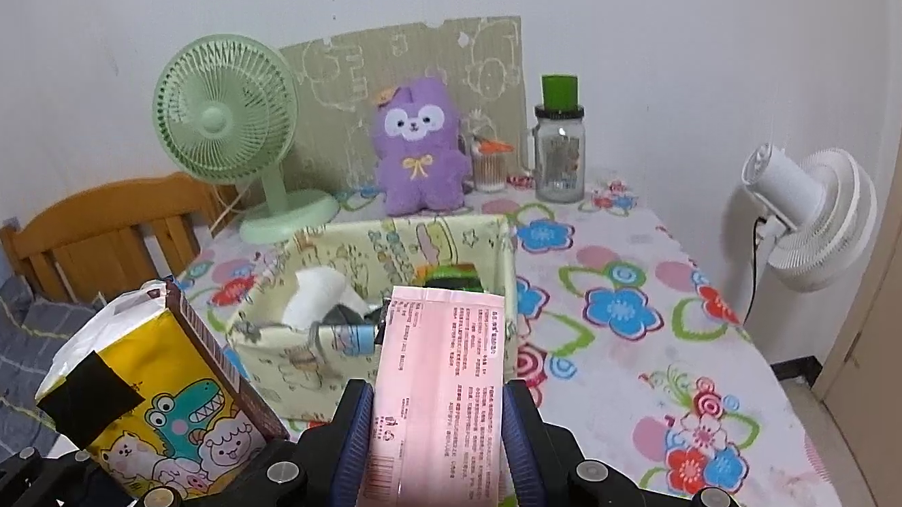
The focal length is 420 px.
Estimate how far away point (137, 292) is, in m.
0.085
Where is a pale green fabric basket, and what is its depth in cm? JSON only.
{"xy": [301, 371], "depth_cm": 26.7}
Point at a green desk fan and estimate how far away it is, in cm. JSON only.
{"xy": [225, 113], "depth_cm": 45.1}
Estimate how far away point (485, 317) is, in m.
0.136
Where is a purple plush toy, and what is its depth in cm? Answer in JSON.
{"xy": [422, 169], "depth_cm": 58.6}
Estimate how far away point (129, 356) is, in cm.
7.7
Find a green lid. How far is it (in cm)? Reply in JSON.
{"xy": [558, 88], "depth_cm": 51.4}
